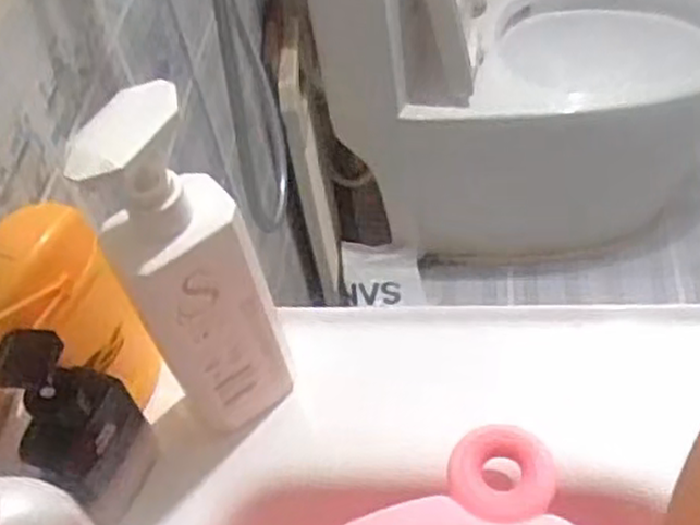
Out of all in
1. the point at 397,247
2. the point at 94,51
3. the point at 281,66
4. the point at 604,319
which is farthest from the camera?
the point at 397,247

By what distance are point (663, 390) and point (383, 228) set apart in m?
0.981

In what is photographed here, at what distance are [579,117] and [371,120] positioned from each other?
315 mm

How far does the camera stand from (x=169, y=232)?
0.427 metres

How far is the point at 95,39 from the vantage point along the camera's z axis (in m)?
0.702

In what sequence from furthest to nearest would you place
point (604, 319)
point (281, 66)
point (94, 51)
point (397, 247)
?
point (397, 247) > point (281, 66) > point (94, 51) > point (604, 319)

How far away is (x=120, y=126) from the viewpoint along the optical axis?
38.9 centimetres

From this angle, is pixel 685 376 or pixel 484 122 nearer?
pixel 685 376

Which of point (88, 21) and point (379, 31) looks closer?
point (88, 21)

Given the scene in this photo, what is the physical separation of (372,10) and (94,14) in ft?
1.877

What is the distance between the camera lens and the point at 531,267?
1.603 meters

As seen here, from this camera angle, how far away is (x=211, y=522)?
533 mm

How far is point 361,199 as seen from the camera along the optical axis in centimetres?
154.3

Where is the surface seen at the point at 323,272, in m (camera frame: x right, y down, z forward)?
(-0.045, 0.018, 1.496)

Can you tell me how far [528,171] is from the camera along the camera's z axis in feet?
4.623

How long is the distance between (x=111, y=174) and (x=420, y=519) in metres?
0.255

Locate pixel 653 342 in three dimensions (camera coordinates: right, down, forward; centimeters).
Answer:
(21.2, 5.6, 58.9)

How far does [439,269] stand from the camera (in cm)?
159.5

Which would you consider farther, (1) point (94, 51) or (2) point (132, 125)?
(1) point (94, 51)

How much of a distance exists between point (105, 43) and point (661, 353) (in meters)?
0.505

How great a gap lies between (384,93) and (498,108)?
17.5cm

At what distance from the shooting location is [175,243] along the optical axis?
1.405 feet

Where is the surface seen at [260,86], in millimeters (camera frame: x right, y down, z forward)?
(-112, -221, 1076)
